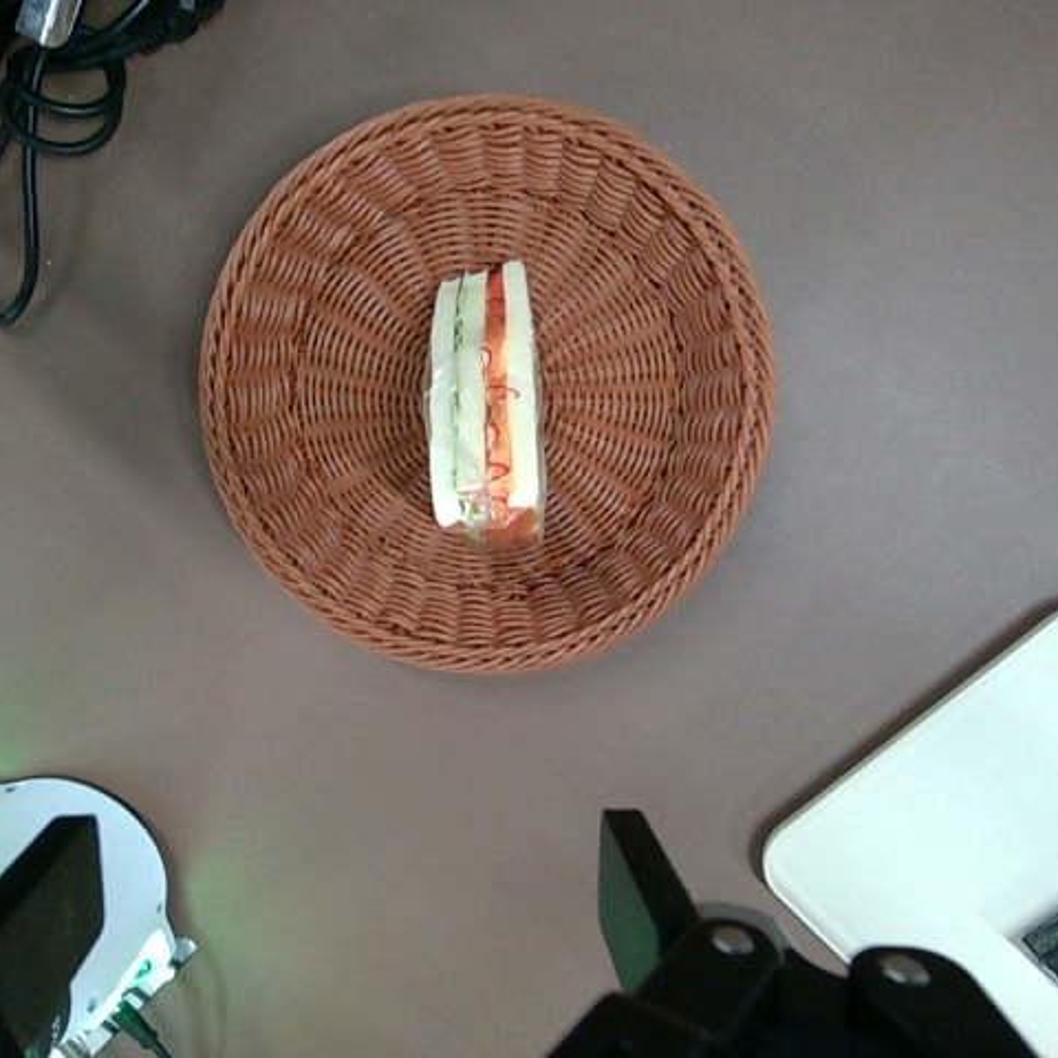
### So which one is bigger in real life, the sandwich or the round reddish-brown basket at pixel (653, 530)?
The round reddish-brown basket.

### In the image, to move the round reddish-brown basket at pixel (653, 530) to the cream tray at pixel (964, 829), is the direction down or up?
Down.

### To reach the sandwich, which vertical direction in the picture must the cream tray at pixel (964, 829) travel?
Up.

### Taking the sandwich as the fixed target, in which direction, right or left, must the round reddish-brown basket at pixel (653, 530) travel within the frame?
Left.

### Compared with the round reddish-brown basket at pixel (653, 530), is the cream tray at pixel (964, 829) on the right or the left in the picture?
Right.

